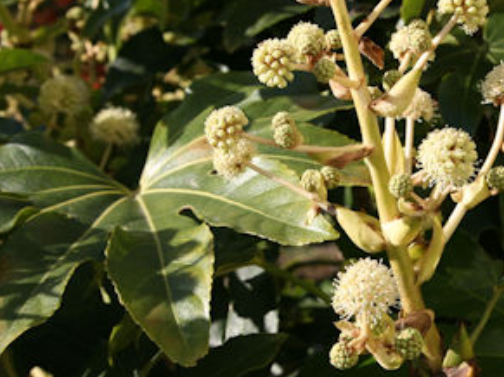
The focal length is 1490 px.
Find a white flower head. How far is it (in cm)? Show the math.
Pixel: (364, 291)
Edges: (331, 305), (394, 277)
Size in the image = sqrt((394 - 331)^2 + (305 - 277)^2) = 69 px
Actual size ≈ 3.5 cm
Distance = focal length * actual size / size in the image = 1490 * 3.5 / 69 = 75.6 cm
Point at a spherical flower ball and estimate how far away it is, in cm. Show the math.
Pixel: (447, 158)
Edges: (440, 185), (454, 128)
Size in the image = sqrt((454 - 440)^2 + (185 - 128)^2) = 59 px
Actual size ≈ 3.1 cm
Distance = focal length * actual size / size in the image = 1490 * 3.1 / 59 = 78.3 cm
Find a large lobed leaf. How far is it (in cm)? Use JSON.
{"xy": [139, 222], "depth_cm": 92.5}
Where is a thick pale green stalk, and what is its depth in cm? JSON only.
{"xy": [371, 139], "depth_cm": 81.0}
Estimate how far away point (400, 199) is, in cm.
79.4
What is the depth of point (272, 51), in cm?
78.5
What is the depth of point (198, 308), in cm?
81.5
